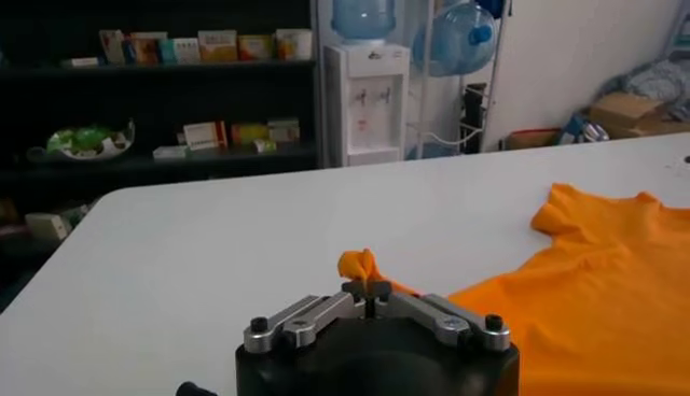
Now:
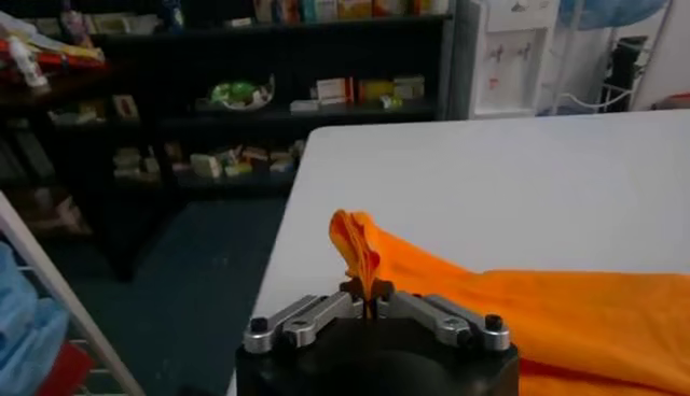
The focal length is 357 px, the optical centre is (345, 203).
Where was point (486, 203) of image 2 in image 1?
[284, 278]
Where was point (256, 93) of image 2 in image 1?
[106, 140]
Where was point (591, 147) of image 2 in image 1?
[412, 196]
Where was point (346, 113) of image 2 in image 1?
[219, 158]
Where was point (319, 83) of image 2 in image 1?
[187, 128]
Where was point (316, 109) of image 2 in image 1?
[183, 155]
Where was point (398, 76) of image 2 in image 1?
[271, 119]
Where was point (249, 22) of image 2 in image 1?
[96, 61]
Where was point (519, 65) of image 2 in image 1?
[382, 107]
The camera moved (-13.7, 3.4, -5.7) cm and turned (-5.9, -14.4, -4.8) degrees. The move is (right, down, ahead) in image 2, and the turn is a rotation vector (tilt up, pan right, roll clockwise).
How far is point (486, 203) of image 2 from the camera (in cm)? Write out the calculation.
Match in image 1: (284, 278)
Lens distortion: small
With the camera's turn undone = (284, 278) rotated by (5.9, 14.4, 4.8) degrees = (370, 238)
Shift in x = 370 - 486 = -116 px
Pixels from centre = 370 - 345 = 25 px
Depth = (focal length · move right - pixels from centre · move ahead) / shift = (357 · (-13.7) - 25 · (-5.7)) / (-116) = (-4890.9 - (-142.5)) / (-116) = -4748.4 / (-116) = 40.9 cm
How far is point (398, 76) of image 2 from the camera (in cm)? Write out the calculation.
Match in image 1: (271, 119)
Lens distortion: small
With the camera's turn undone = (271, 119) rotated by (5.9, 14.4, 4.8) degrees = (370, 79)
Shift in x = 370 - 398 = -28 px
Pixels from centre = 370 - 345 = 25 px
Depth = (focal length · move right - pixels from centre · move ahead) / shift = (357 · (-13.7) - 25 · (-5.7)) / (-28) = (-4890.9 - (-142.5)) / (-28) = -4748.4 / (-28) = 169.6 cm
